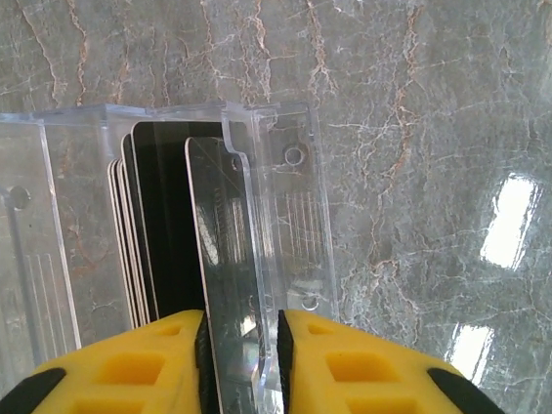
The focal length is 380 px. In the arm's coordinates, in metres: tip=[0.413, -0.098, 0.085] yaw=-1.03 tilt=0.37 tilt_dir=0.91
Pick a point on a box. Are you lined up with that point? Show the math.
Box: pixel (289, 195)
Where the gripper would land: (245, 323)
Error right in the picture ≈ 0.009 m
Error up in the picture ≈ 0.023 m
Picture right, in the arm's axes = (cos(yaw), sin(yaw)) = (cos(-1.03), sin(-1.03)) = (0.515, -0.857)
Picture up, in the arm's axes = (-sin(yaw), cos(yaw)) = (0.857, 0.515)
Move = error right * picture right + error up * picture up = 0.009 * (0.515, -0.857) + 0.023 * (0.857, 0.515) = (0.024, 0.004) m
Target = tip + move = (0.413, -0.098) + (0.024, 0.004) = (0.437, -0.094) m
Distance to move = sqrt(0.024^2 + 0.004^2) = 0.024 m
Lined up (within 0.02 m)? 0.024 >= 0.02, so no
